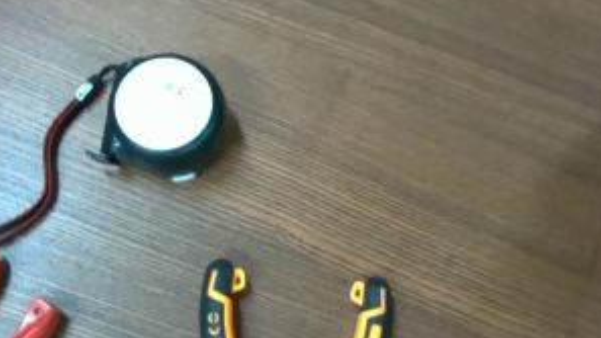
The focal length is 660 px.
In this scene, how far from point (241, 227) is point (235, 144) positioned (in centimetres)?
4.4

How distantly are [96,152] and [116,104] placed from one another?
39mm

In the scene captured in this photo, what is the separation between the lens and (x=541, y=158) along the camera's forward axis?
1.190 feet

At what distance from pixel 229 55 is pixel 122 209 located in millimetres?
99

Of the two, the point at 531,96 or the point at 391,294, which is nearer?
the point at 391,294

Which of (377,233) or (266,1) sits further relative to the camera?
(266,1)

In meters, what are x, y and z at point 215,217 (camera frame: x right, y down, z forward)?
(-0.042, 0.025, 0.329)

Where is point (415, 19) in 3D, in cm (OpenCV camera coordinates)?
(6.5, -8.3, 37.6)

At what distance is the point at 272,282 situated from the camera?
0.323m

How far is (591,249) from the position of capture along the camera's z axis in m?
0.351

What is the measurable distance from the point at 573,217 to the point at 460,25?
125mm

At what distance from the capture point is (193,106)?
30.4 cm

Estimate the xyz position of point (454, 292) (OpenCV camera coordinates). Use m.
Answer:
(0.079, 0.064, 0.334)

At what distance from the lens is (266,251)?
0.327m

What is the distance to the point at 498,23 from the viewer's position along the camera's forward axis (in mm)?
383

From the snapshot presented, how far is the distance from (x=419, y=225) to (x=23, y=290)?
0.651 ft

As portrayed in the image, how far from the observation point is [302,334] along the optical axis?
12.52 inches

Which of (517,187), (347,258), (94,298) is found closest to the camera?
(94,298)

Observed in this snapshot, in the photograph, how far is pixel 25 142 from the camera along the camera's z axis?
327 mm

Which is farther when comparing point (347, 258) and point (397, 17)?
point (397, 17)

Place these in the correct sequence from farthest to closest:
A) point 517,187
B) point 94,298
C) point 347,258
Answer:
point 517,187 > point 347,258 > point 94,298

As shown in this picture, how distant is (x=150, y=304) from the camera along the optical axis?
0.313 metres

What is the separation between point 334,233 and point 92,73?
14.9 centimetres
